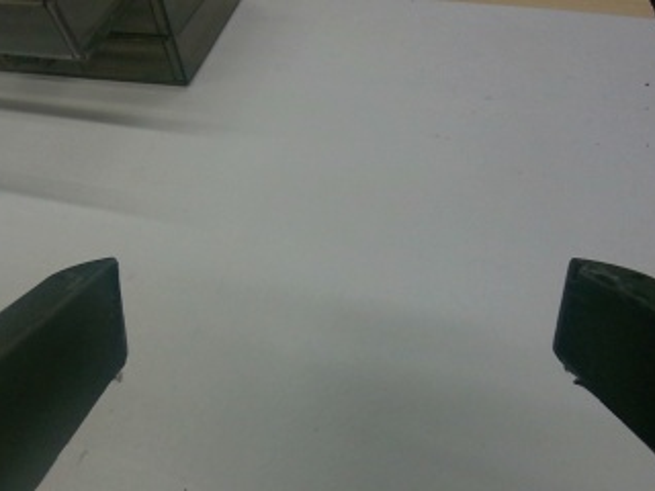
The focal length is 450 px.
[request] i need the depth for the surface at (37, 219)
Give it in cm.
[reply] 24.0cm.
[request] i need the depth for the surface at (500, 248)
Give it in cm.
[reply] 22.4cm.
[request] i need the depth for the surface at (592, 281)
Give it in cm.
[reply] 8.0cm.
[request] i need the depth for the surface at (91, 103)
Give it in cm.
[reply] 30.5cm.
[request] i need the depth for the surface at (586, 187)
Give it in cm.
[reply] 24.9cm.
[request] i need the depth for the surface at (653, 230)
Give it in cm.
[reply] 23.0cm.
